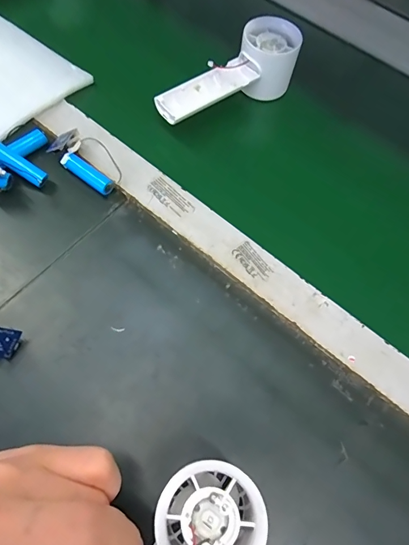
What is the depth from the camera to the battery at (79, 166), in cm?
34.7
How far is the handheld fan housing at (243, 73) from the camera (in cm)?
38.0
